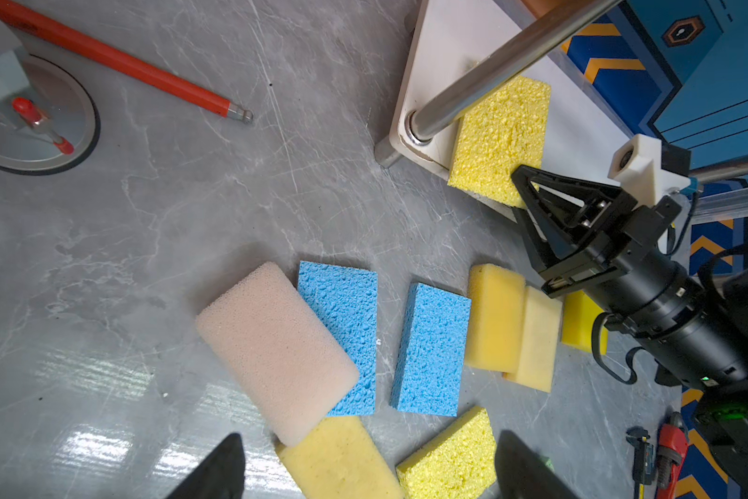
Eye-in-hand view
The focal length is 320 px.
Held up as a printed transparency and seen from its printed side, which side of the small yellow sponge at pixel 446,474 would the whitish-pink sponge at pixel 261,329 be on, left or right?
left
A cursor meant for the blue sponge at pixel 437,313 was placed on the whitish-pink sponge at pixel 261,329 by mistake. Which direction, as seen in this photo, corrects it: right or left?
right
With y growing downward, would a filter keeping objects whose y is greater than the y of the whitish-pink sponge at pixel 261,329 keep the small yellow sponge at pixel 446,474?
yes
